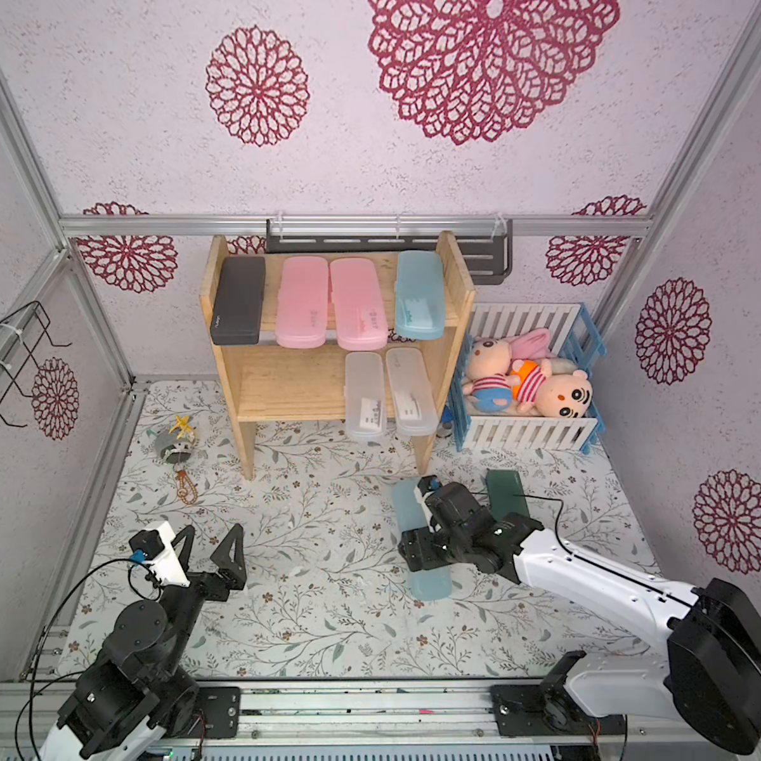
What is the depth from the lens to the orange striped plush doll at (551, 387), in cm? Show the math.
Actual size ≈ 13.6 cm
Edge pixels: (551, 358), (551, 416)
Size in pixels = 416 − 358 = 58 px
Focal length ≈ 470 px
Depth = focal length × actual size / size in pixels = 470 × 13.6 / 58 = 110.2 cm
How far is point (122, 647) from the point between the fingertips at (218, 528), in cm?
22.8
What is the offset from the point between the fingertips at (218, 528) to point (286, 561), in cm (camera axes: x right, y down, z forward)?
8.7, 11.0, 20.3
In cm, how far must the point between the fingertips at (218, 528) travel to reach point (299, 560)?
25.8
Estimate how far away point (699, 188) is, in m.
0.87
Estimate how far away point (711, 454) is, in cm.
84.2
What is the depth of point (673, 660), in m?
0.44
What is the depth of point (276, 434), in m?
1.12
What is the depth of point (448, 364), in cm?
79.0
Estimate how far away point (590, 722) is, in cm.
63.5
